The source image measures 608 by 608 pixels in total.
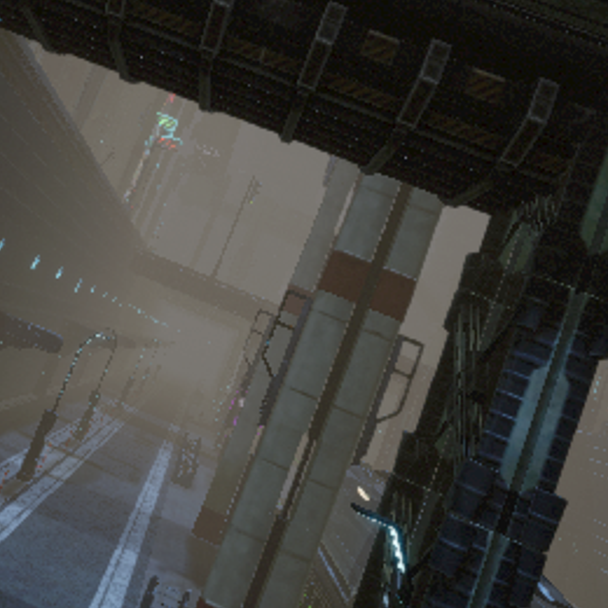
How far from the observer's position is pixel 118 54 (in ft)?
32.9

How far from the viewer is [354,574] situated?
24.7 metres

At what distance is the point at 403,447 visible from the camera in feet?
39.6

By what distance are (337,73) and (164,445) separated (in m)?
40.9

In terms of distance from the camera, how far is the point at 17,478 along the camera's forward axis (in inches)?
999

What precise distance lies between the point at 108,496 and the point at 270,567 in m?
12.3

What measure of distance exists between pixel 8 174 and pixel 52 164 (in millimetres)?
4685

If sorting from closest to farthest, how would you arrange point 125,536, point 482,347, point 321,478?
point 482,347 → point 321,478 → point 125,536

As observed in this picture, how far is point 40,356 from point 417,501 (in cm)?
3514

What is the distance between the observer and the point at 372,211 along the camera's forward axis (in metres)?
19.5

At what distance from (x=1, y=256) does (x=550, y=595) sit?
22.3 metres

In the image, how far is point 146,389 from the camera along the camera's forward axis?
7921cm

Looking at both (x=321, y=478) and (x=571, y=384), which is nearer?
(x=571, y=384)

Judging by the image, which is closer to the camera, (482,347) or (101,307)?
(482,347)

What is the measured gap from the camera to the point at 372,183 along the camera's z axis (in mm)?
19513

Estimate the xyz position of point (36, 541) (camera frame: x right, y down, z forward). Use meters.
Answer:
(-7.50, 6.50, 20.59)

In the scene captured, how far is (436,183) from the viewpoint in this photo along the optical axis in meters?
11.2

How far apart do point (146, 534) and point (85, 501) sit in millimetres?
2519

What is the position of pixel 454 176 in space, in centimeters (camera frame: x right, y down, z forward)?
(201, -183, 1078)

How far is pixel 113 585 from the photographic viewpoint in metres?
20.2

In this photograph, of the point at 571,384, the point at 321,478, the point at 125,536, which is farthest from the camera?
the point at 125,536

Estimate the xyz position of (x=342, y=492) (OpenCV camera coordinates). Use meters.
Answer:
(1.21, 7.14, 30.81)
